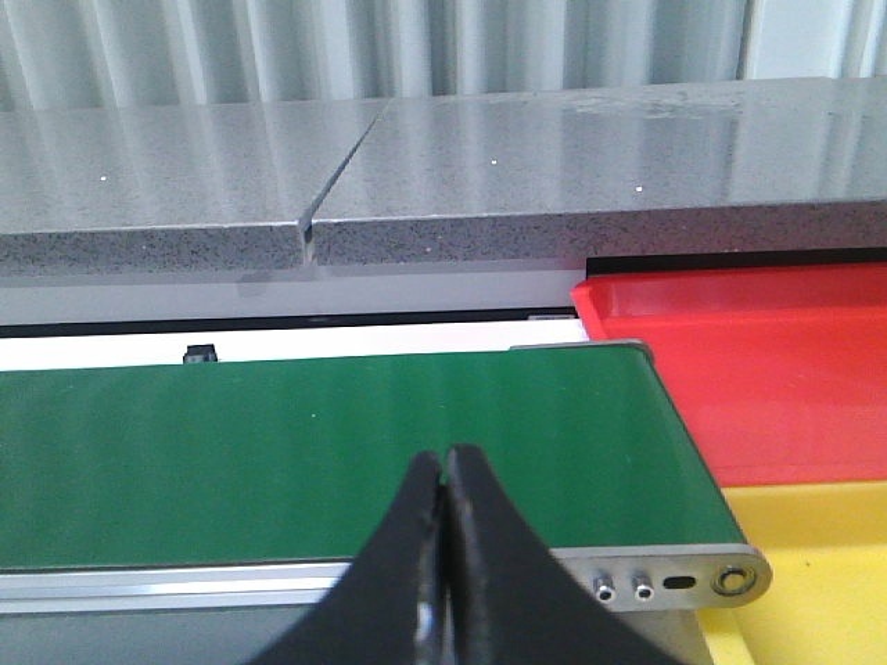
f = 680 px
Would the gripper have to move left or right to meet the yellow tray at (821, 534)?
right
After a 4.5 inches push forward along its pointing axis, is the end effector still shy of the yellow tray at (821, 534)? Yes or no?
yes
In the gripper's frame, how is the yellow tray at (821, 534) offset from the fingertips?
right 7.1 inches / down 5.7 inches / forward 7.0 inches
